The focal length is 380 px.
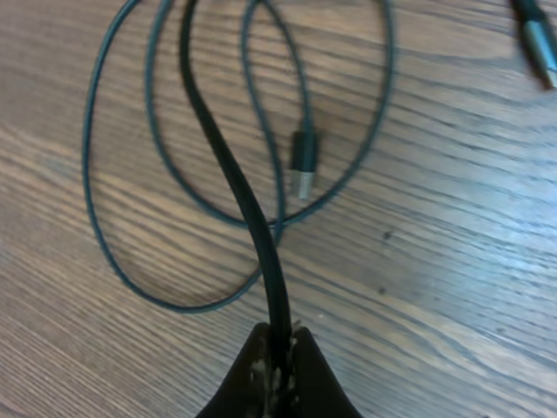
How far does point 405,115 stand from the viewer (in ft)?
0.556

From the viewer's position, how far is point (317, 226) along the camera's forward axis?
0.182 metres

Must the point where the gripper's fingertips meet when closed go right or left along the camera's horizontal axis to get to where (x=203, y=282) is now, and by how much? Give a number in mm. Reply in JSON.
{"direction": "left", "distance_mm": 41}

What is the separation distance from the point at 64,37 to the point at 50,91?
0.107 ft

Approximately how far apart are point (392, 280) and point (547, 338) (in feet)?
0.218

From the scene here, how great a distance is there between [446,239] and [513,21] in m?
0.097

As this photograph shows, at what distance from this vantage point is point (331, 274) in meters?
0.180

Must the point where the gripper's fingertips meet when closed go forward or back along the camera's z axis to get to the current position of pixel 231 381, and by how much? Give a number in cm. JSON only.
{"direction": "back", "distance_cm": 3.0}

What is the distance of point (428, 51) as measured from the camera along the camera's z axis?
16.6 cm

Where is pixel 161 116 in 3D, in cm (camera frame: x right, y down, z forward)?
(-6.3, -5.0, 20.6)

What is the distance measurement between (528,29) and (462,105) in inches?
1.51

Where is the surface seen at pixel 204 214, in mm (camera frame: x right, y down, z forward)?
(-39, 3, 199)

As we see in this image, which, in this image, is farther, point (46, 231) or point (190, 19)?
point (46, 231)

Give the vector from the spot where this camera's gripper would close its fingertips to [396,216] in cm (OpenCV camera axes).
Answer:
(5.3, -3.0, 7.6)

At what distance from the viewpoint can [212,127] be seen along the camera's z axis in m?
0.194

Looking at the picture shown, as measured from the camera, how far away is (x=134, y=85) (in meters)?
0.211

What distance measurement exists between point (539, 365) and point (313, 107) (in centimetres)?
15.0

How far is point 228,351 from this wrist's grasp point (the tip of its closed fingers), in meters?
0.112

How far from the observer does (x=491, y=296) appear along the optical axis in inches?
6.30

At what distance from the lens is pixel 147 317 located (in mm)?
211

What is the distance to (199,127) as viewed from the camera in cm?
20.0

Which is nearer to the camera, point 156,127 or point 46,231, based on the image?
point 156,127

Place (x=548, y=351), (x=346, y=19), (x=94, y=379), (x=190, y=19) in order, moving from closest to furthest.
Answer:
(x=548, y=351) < (x=346, y=19) < (x=190, y=19) < (x=94, y=379)

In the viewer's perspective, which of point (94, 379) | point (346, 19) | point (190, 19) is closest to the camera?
point (346, 19)

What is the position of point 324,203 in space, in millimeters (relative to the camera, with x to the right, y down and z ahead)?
(22, -2, 181)

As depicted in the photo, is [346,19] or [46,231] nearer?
[346,19]

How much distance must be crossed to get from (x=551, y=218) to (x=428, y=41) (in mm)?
93
